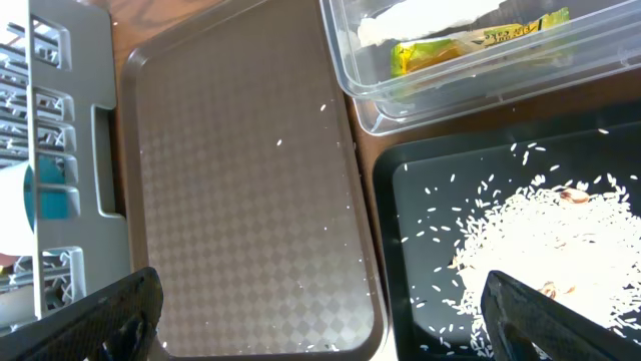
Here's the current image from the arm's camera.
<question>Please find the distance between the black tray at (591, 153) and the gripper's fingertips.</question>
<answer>Approx. 25.6 centimeters.</answer>
